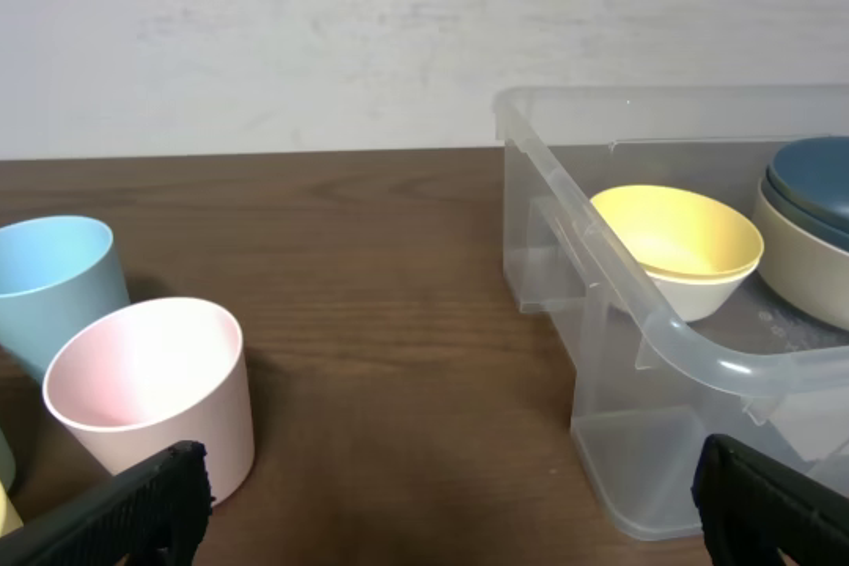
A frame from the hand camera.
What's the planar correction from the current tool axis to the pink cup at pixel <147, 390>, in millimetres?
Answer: left: 147, then down: 87
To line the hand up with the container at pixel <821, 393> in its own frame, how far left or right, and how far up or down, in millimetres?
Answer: right: 125, then down: 33
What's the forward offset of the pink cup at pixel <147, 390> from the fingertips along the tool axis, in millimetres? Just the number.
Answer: 133
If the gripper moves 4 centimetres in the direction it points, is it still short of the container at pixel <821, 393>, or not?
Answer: yes
